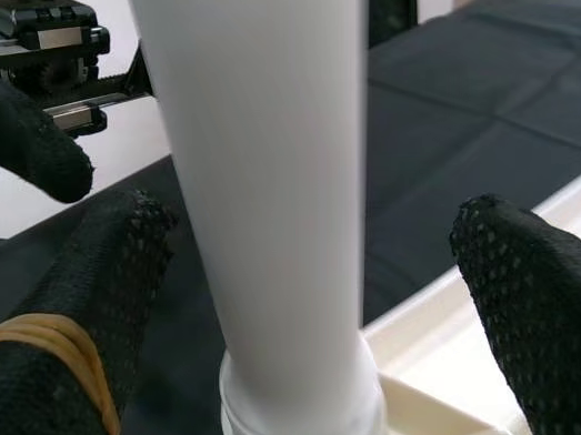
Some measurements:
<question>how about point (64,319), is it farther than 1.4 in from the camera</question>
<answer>Yep</answer>
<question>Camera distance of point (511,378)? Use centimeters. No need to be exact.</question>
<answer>8 cm</answer>
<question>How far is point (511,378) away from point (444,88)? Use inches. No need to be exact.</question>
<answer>16 in</answer>
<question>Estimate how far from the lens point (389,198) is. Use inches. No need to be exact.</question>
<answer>12 in</answer>
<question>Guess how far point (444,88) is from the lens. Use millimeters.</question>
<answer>439 mm</answer>
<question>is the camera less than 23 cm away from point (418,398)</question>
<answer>Yep</answer>
